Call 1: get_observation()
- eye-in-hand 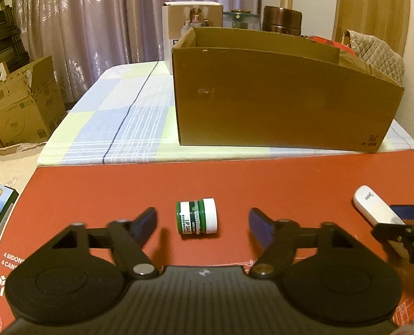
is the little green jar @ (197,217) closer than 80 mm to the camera No.
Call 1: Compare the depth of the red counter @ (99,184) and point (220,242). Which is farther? red counter @ (99,184)
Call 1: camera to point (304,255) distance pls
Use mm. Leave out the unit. 156
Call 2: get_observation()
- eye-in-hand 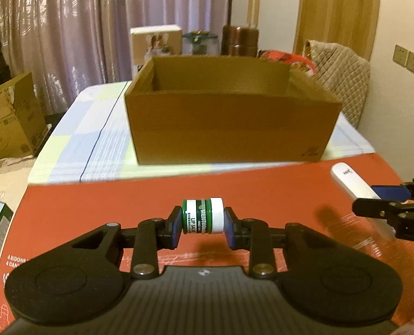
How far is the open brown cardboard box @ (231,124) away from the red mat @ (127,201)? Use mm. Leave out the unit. 184
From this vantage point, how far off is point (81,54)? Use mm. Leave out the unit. 1097
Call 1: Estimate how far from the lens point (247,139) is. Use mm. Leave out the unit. 258
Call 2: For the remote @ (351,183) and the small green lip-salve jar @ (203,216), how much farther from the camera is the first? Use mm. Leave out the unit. 48
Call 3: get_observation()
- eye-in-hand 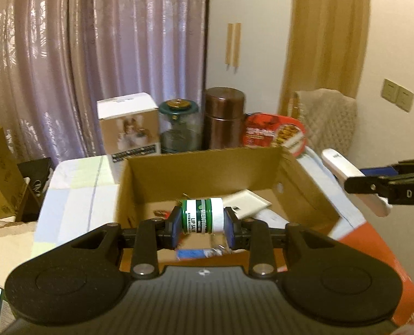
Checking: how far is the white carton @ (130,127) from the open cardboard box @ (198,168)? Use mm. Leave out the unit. 173
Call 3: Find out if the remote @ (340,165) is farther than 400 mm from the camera No.
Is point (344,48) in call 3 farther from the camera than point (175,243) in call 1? Yes.
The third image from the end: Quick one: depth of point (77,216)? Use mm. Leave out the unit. 184
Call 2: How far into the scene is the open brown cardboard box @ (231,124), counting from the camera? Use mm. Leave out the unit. 283
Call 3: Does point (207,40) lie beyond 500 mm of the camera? Yes.
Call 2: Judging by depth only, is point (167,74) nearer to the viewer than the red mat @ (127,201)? No.
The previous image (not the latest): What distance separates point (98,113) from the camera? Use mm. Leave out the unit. 451
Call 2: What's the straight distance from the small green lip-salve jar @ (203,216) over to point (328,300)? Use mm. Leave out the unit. 99
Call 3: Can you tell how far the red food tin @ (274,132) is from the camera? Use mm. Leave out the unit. 574
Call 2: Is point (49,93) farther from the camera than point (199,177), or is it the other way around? point (49,93)
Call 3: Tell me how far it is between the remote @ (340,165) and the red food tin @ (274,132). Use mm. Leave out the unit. 395
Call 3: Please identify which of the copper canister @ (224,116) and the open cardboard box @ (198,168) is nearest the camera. open cardboard box
